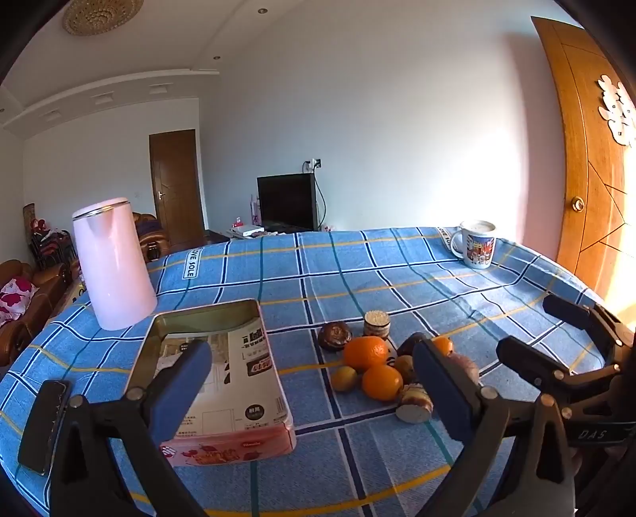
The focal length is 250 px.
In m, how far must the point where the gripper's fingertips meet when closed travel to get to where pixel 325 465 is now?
0.117

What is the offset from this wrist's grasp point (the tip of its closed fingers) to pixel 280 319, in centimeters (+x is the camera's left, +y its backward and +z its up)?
(4.3, -21.2, -3.3)

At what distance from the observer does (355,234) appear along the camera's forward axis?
54.7cm

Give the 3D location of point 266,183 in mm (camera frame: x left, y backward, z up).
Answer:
(399, -2052, 794)

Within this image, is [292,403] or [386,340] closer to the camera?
[292,403]

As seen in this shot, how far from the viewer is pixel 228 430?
0.574ft

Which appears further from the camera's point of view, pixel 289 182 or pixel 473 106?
pixel 289 182

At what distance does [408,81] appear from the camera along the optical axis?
99.7 cm

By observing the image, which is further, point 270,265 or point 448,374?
point 270,265

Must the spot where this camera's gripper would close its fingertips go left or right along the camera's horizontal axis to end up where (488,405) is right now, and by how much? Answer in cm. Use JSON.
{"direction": "right", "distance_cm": 5.7}

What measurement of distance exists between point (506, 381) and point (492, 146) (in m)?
1.176

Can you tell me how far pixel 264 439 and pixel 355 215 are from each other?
162.7 centimetres

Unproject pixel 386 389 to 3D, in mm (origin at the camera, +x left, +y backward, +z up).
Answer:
(-67, -192, -105)

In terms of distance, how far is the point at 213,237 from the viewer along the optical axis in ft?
13.061

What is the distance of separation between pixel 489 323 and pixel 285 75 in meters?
2.371

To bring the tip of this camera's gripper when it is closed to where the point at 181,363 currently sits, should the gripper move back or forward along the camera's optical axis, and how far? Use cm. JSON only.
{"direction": "back", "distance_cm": 5.1}

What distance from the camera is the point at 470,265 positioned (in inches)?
18.99

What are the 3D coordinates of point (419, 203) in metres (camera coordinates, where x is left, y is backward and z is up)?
(-0.620, -1.260, 0.397)

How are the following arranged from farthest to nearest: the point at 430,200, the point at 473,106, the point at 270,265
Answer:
the point at 430,200
the point at 473,106
the point at 270,265

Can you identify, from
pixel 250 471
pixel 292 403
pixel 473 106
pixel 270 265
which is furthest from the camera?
pixel 473 106

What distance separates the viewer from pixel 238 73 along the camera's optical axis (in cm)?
218.9

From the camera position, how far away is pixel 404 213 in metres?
1.354

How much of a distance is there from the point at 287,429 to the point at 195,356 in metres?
0.102

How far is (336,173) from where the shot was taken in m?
1.662

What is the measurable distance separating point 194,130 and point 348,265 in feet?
14.911

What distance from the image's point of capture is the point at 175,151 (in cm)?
343.2

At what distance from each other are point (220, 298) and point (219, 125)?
351.0 cm
